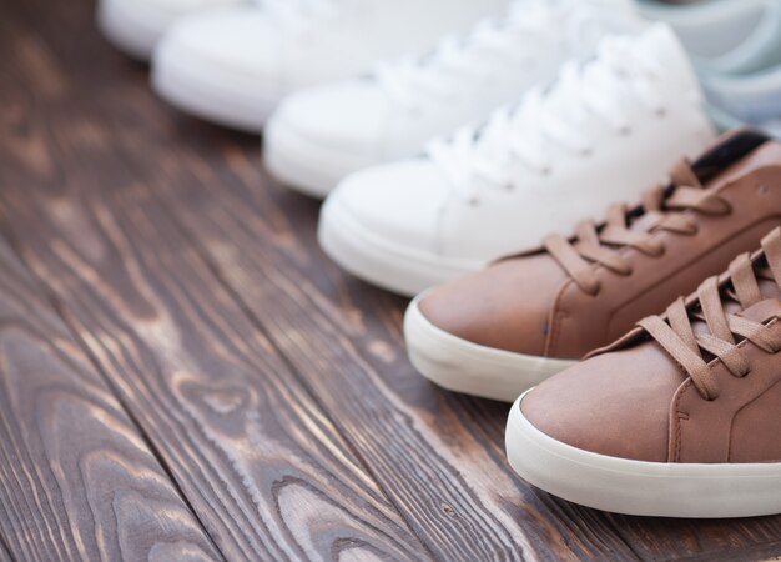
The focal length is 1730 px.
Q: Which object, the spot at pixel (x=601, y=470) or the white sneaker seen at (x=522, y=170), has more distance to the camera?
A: That would be the white sneaker seen at (x=522, y=170).
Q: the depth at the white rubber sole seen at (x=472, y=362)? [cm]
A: I'd say 84.3cm.
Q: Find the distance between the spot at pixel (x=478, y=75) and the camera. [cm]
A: Its depth is about 101.8cm.
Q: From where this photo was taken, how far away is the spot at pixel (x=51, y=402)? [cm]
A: 86.6cm or so.
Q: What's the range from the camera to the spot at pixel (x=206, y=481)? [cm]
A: Looks like 81.4cm.
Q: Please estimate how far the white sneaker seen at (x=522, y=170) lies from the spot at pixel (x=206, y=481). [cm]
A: They're about 24.6cm apart.
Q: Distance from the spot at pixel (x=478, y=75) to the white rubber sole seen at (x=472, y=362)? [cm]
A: That's roughly 23.8cm.
